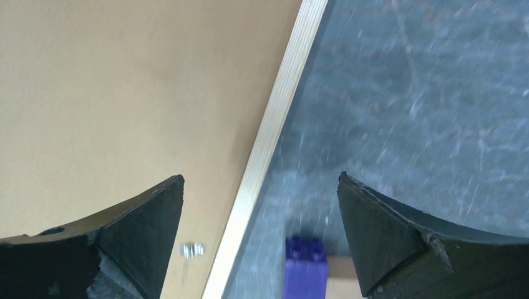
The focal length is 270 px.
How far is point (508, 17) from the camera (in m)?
0.182
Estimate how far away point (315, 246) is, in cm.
21.5
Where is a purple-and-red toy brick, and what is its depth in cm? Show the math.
Location: (305, 258)
Edges: (285, 267), (327, 270)
Size in pixels = √((327 − 285)² + (270 − 267)²) = 42 px
Real size ≈ 3.1 cm
Depth = focal length × real size ÷ size in pixels = 270 × 3.1 ÷ 42 = 19.9 cm
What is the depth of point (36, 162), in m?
0.227
